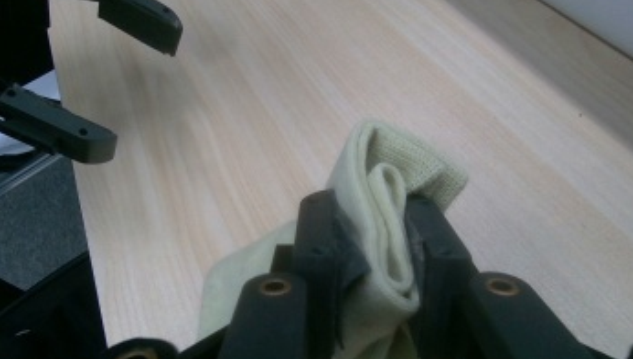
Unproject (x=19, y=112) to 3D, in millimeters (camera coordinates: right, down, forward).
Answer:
(-113, -25, 154)

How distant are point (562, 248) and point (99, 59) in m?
0.291

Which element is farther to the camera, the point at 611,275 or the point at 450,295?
the point at 611,275

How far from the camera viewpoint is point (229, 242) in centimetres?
17.7

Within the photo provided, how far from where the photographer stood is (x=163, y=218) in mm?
193

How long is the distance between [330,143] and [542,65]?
10.1 cm

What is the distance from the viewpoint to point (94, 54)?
0.280 m

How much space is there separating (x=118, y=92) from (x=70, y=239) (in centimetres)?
101.0

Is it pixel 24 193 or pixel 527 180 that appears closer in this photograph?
pixel 527 180

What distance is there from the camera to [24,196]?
1.206m

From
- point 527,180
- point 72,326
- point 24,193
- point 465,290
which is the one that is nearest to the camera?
point 465,290

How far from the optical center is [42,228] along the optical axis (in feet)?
3.686

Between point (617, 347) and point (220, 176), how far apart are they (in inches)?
6.67

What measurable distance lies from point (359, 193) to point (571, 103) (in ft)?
0.416

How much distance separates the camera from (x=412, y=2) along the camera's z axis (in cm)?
22.0

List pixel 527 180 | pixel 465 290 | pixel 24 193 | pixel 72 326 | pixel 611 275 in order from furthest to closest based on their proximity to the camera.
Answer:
pixel 24 193 → pixel 72 326 → pixel 527 180 → pixel 611 275 → pixel 465 290

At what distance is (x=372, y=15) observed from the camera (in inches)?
8.80

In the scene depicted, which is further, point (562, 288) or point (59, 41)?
point (59, 41)

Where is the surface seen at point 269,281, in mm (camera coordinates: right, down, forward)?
(-8, 18, 69)

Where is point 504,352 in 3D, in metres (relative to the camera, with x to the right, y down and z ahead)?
(0.025, 0.023, 0.052)

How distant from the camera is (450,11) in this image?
0.208m

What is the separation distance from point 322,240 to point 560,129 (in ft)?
0.434

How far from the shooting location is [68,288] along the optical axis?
396 millimetres
